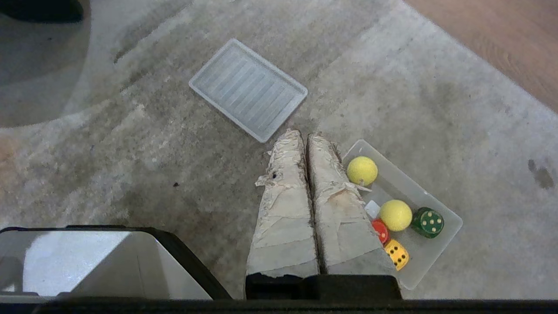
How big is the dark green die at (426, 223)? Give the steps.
Real size ≈ 5.5 cm
Opposite edges: (421, 234), (433, 210)
Apparent size = √((433 − 421)² + (234 − 210)²) = 27 px
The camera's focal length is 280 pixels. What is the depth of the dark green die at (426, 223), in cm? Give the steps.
Depth = focal length × real size ÷ apparent size = 280 × 5.5 ÷ 27 = 57.0 cm
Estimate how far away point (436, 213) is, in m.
0.57
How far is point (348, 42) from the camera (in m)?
0.74
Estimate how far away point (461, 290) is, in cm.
57.5
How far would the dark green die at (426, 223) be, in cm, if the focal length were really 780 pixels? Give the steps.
Depth = focal length × real size ÷ apparent size = 780 × 5.5 ÷ 27 = 158.9 cm
